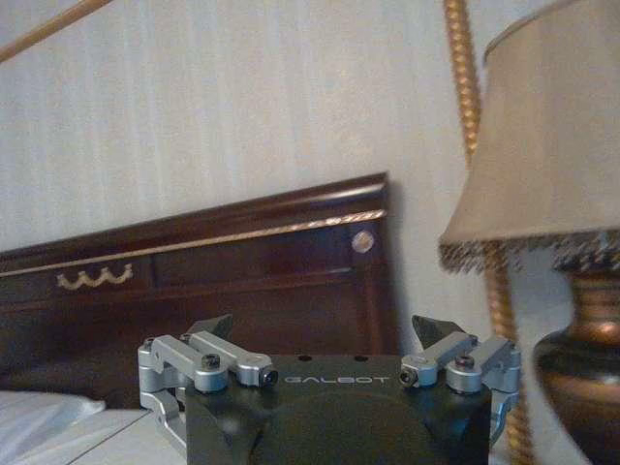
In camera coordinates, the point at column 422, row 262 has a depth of 855 mm.
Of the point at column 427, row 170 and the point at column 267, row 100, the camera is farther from the point at column 267, row 100.
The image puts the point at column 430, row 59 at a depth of 839 mm.
